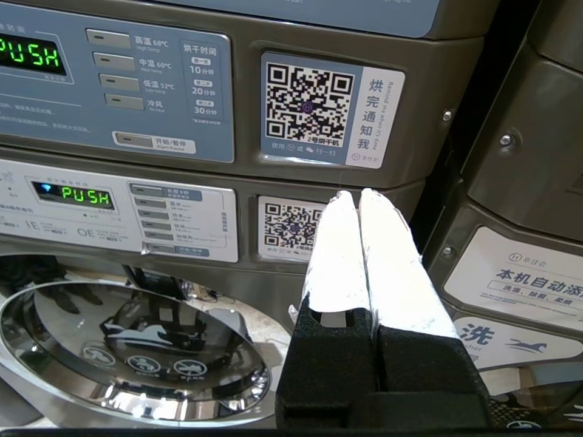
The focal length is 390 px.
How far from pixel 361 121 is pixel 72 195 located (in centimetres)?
27.4

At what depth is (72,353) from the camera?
2.224 ft

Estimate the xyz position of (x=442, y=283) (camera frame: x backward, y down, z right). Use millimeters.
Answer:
(-418, 71, 164)

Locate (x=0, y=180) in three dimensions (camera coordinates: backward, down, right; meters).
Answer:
(-0.379, -0.034, -0.262)

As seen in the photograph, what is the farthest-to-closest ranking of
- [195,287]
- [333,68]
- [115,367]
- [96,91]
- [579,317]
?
[115,367] > [195,287] > [579,317] > [96,91] > [333,68]

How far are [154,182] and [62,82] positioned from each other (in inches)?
3.94

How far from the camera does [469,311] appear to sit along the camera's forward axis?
1.373 ft

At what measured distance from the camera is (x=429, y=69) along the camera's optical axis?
264 millimetres

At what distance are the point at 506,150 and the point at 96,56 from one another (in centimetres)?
30.4

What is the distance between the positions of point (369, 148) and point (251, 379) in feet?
1.664

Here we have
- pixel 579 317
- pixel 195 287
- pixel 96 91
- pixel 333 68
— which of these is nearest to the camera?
pixel 333 68

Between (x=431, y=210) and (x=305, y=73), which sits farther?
(x=431, y=210)

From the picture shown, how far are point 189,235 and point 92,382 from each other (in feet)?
1.645

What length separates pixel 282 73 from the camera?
0.902ft

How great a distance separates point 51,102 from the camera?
12.08 inches

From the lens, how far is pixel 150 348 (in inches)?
24.91

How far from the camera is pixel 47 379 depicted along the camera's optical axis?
2.417 ft

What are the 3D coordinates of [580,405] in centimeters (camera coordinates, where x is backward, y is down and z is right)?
(-54.8, 27.9, 43.0)

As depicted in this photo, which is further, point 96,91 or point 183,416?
point 183,416

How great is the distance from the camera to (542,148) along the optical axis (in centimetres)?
27.6

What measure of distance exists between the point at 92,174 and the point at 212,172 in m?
0.106

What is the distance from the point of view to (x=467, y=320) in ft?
1.410

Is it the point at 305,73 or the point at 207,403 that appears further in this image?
the point at 207,403
